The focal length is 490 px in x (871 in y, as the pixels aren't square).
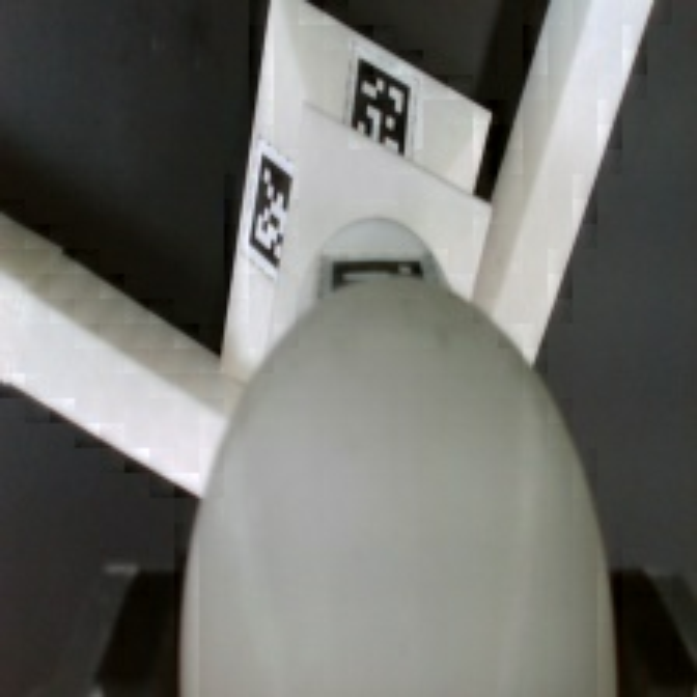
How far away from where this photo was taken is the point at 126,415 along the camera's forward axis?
0.17m

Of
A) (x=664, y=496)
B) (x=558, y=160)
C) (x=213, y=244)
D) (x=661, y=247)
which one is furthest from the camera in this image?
(x=664, y=496)

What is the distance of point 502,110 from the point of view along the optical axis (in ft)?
0.64

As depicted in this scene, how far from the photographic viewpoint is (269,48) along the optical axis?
6.87 inches

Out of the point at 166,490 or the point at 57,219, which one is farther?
the point at 166,490

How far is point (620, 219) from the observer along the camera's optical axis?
210 mm

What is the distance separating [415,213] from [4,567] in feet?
0.64

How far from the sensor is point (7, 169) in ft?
0.59

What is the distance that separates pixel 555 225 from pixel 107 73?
0.16 m

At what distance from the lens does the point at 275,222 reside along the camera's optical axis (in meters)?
0.18

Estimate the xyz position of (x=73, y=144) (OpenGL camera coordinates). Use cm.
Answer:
(-10.3, 4.1, -18.2)

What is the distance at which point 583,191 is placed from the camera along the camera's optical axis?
17.4 centimetres

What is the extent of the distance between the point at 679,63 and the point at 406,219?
0.14 meters

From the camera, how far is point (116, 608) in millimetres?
75

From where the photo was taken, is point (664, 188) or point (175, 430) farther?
point (664, 188)

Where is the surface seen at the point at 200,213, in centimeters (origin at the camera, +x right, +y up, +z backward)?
(-5.9, 2.8, -19.1)

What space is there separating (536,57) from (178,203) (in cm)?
13.8

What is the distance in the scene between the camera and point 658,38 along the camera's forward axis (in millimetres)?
198

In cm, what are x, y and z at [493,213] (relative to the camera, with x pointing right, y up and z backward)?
(5.3, 2.7, -18.5)

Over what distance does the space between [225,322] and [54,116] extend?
0.07 m

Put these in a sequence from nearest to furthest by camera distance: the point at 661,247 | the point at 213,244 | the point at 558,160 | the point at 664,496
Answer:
1. the point at 558,160
2. the point at 213,244
3. the point at 661,247
4. the point at 664,496

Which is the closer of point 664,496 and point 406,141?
point 406,141

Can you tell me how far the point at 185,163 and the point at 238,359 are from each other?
0.05 metres
